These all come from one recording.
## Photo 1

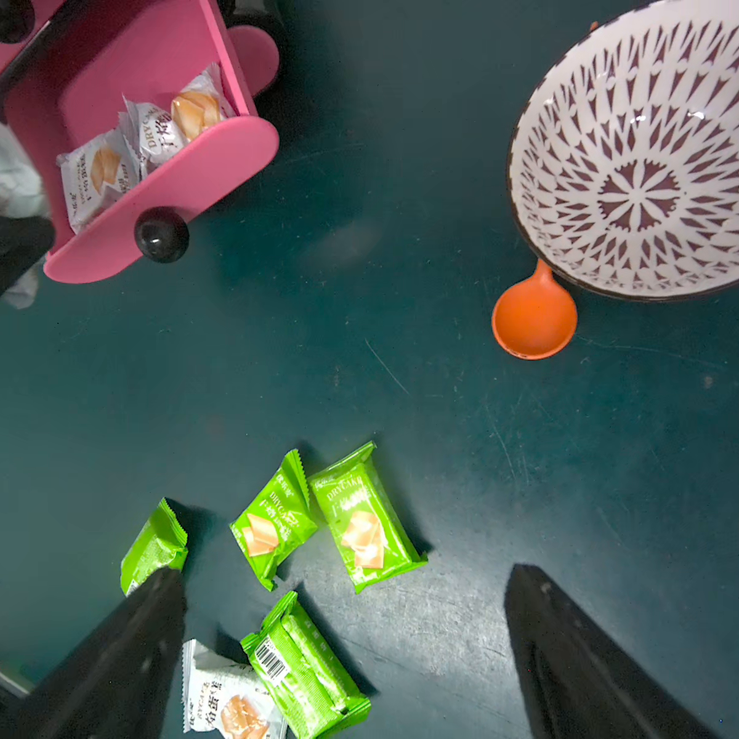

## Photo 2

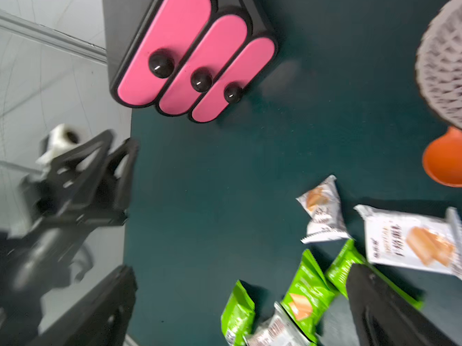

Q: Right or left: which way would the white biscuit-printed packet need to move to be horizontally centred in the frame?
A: Left.
